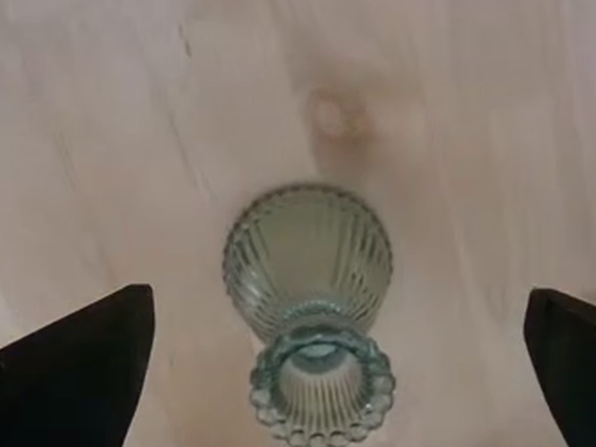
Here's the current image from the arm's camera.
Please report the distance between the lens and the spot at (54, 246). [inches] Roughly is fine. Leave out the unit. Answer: 9
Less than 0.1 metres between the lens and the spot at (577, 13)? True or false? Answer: false
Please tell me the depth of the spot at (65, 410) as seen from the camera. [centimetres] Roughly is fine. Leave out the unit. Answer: 7
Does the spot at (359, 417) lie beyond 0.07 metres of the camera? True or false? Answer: true
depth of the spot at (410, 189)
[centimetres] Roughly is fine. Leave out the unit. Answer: 23
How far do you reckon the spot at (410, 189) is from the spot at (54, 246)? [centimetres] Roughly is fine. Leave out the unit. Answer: 15
